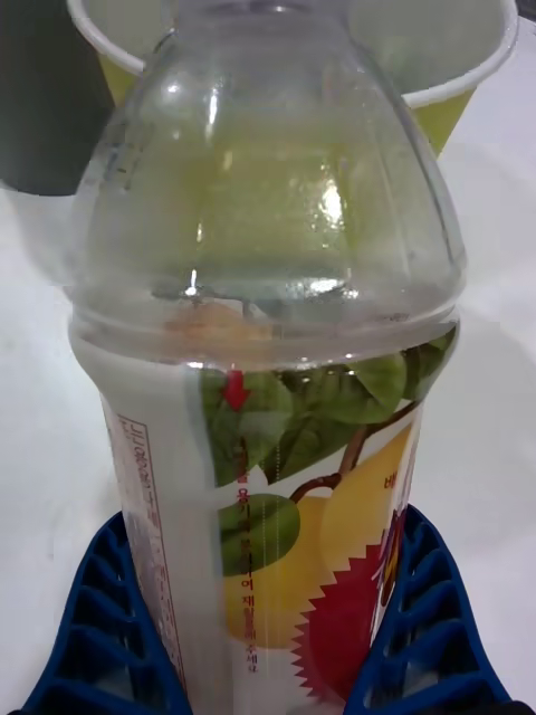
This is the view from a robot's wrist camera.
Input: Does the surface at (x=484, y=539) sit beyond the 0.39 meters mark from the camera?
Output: no
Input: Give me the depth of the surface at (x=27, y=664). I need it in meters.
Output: 0.251 meters
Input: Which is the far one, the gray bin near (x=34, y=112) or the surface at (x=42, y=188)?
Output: the surface at (x=42, y=188)
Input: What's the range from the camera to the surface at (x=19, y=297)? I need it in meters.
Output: 0.384 meters
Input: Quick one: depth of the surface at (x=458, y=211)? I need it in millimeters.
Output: 466 millimeters
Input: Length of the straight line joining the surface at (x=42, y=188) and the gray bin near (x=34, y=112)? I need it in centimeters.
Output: 8.8 centimeters
